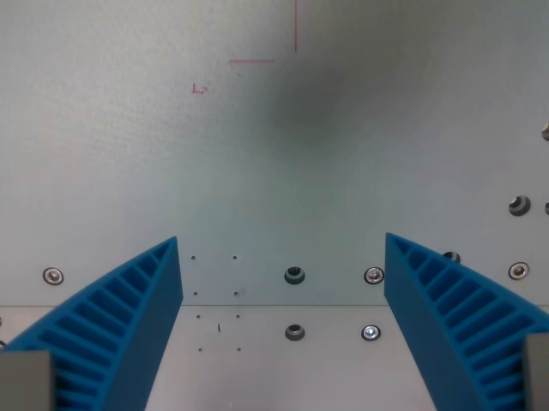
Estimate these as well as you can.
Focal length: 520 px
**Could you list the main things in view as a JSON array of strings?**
["two blue ribbed gripper fingers", "pale metal surface", "round metal fittings and holes", "small dark holes", "red marks", "seam between plates"]

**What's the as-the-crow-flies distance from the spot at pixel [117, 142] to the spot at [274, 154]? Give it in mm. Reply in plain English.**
Just about 124 mm.

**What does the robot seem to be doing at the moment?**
Nothing obvious; gripper open and empty

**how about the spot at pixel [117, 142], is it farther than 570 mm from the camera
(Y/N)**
N

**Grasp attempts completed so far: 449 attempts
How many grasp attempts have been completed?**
449 attempts

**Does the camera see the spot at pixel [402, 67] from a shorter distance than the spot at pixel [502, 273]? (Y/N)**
Y

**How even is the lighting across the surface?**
It is uneven, with a soft dark shadow near the upper middle and brighter areas around it.

